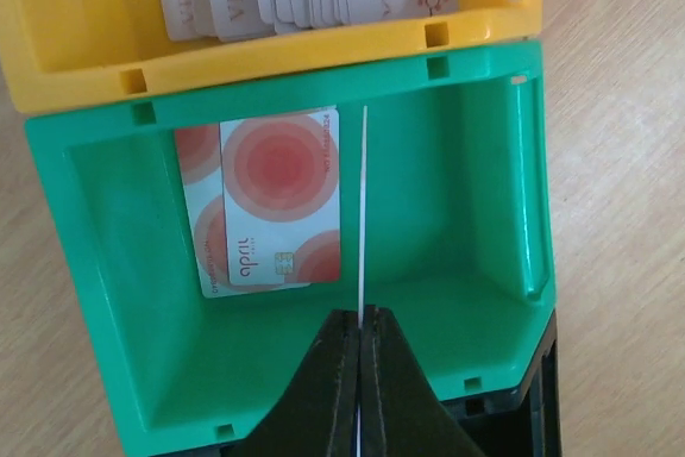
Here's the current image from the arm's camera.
Measured sideways from the fingers, the position of the green bin at <479, 279> is 5.6 cm to the right.
The along-axis distance from the fingertips to the green bin at <479, 279> works out to 10.6 cm.
